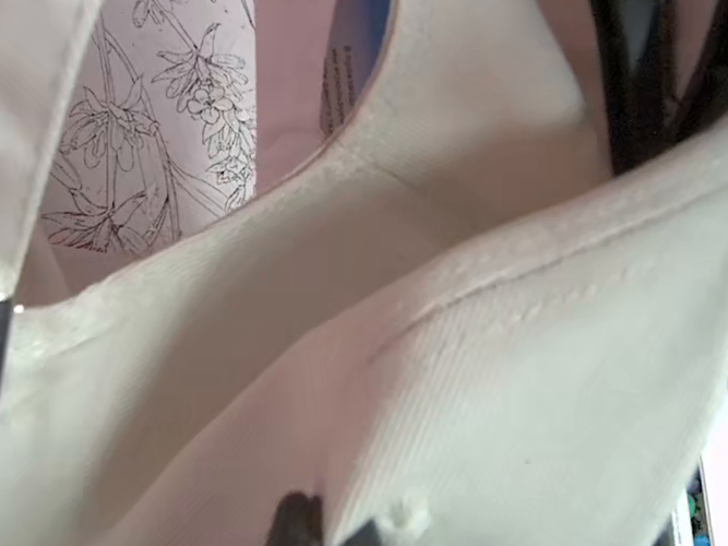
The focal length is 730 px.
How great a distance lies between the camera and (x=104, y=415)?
0.433ft

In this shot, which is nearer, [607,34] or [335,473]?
[335,473]

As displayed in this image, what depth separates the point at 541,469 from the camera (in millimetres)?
108

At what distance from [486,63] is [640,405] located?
5.6cm

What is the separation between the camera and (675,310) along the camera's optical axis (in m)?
0.110

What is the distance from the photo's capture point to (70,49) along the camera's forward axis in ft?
0.320

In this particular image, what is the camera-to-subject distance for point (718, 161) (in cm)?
10.9

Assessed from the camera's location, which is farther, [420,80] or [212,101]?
[212,101]

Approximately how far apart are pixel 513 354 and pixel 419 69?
0.048 metres

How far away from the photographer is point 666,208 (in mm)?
108

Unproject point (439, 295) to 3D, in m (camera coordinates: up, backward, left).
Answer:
(-0.002, -0.103, -0.010)

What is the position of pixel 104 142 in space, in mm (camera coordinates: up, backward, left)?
(60, -344, 126)

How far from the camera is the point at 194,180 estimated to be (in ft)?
1.147

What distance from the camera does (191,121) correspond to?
358 millimetres

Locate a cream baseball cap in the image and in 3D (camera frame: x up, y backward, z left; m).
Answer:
(448, 331), at (-0.006, -0.102, -0.011)
